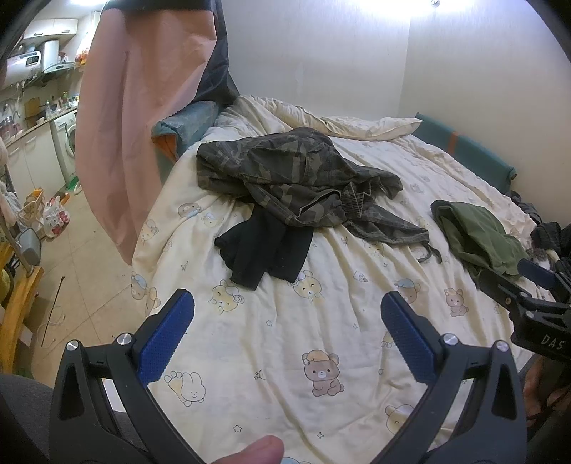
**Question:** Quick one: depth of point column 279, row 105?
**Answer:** about 104.6 centimeters

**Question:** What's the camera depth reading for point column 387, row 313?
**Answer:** about 10.0 centimeters

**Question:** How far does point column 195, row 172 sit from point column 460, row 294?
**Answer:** about 60.8 centimeters

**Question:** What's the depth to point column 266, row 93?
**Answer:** about 132.6 centimeters

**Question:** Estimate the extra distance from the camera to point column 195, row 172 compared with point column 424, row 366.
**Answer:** about 38.5 centimeters

